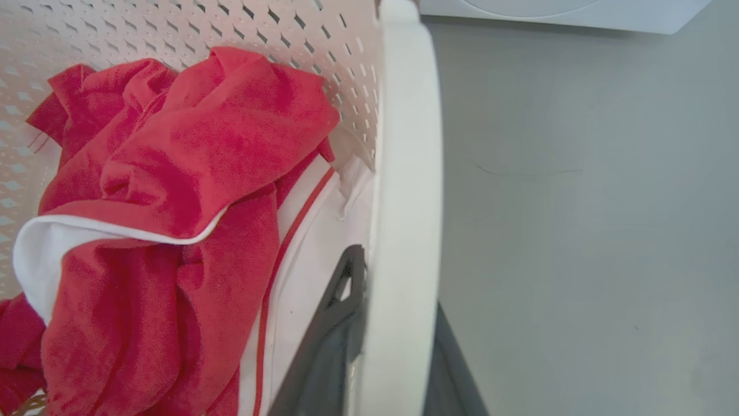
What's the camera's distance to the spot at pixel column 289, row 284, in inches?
approx. 8 inches
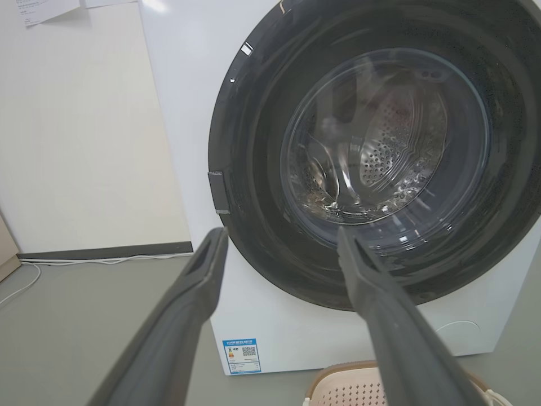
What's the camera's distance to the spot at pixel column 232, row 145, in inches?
approx. 14 inches
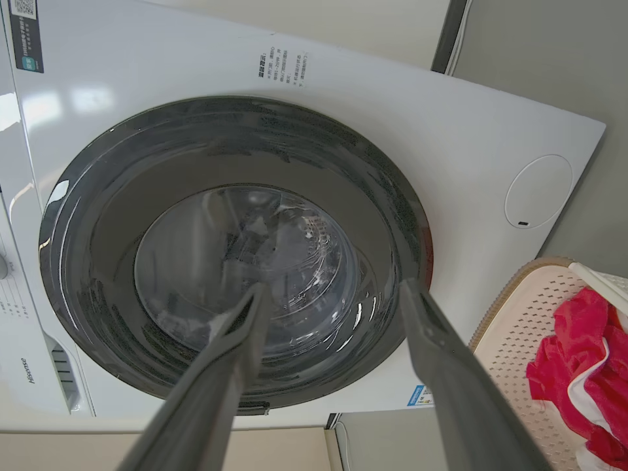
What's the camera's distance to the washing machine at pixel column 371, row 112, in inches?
approx. 12 inches
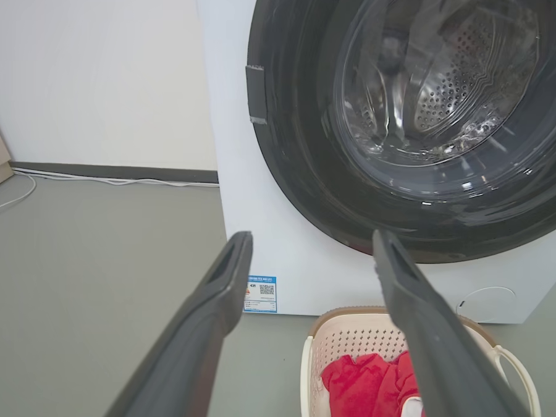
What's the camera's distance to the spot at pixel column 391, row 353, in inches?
approx. 21 inches
